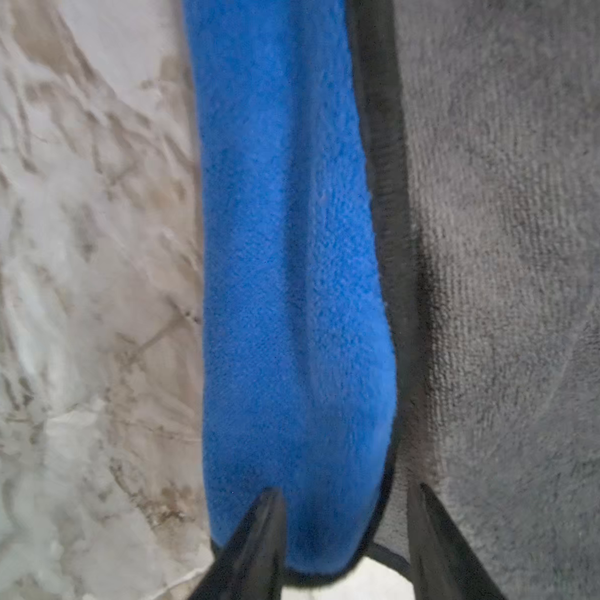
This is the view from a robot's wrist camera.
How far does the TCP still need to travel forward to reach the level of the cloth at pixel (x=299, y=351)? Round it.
0.02 m
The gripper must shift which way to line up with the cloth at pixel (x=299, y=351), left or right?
Left
